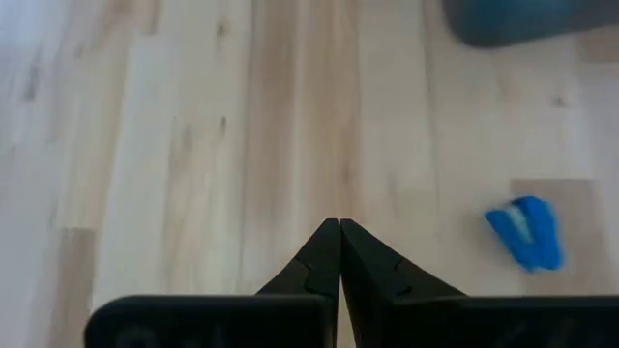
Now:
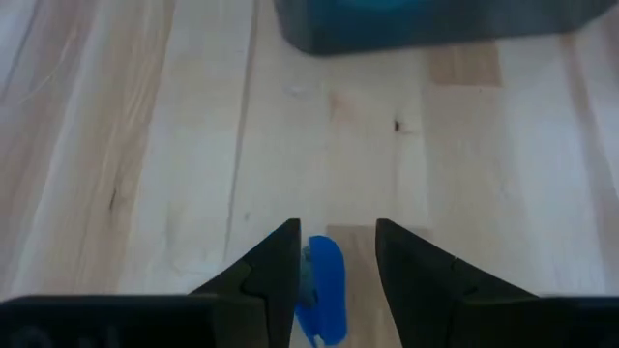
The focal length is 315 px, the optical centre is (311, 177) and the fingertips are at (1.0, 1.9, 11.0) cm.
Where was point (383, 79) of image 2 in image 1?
[541, 63]
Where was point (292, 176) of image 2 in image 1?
[478, 144]
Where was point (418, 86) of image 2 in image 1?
[572, 67]
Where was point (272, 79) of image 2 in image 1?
[447, 69]
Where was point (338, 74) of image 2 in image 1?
[502, 61]
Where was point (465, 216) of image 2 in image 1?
out of view
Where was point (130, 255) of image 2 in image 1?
[367, 212]
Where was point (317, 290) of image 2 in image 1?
[536, 233]
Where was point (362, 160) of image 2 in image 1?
[532, 130]
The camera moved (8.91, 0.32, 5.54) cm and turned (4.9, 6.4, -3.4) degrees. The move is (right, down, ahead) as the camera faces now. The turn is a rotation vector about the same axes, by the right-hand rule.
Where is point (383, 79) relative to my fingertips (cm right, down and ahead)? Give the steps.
Same point in image 1: (541, 63)
Lens distortion: small
Without the rotation = (541, 63) rotated by (-4.9, -6.4, 3.4) degrees = (491, 111)
Shift in x = 491 - 383 = 108 px
Pixels from centre = 491 - 311 = 180 px
Depth = (focal length * move right - pixels from centre * move ahead) / shift = (315 * 8.91 - 180 * 5.54) / 108 = (2806.65 - 997.2) / 108 = 1809.45 / 108 = 16.8 cm
Right of the camera = (x - centre x) * depth / focal length = (383 - 311) * 16.8 / 315 = 3.8 cm
Down from the camera = (y - centre y) * depth / focal length = (79 - 177) * 16.8 / 315 = -5.2 cm
From the fingertips = (right, down, depth) - fingertips = (3.8, -5.2, 16.8) - (1.0, 1.9, 11.0) = (2.8, -7.1, 5.8) cm
Would closing now pinch that exact spot? no
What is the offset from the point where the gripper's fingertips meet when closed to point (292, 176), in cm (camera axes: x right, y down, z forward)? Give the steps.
Same point in image 1: (478, 144)
Lens distortion: small
Without the rotation = (478, 144) rotated by (-4.9, -6.4, 3.4) degrees = (436, 180)
Shift in x = 436 - 292 = 144 px
Pixels from centre = 436 - 311 = 125 px
Depth = (focal length * move right - pixels from centre * move ahead) / shift = (315 * 8.91 - 125 * 5.54) / 144 = (2806.65 - 692.5) / 144 = 2114.15 / 144 = 14.7 cm
Right of the camera = (x - centre x) * depth / focal length = (292 - 311) * 14.7 / 315 = -0.9 cm
Down from the camera = (y - centre y) * depth / focal length = (176 - 177) * 14.7 / 315 = 0.0 cm
From the fingertips = (right, down, depth) - fingertips = (-0.9, 0.0, 14.7) - (1.0, 1.9, 11.0) = (-1.9, -1.9, 3.7) cm
Would closing now pinch that exact spot? no
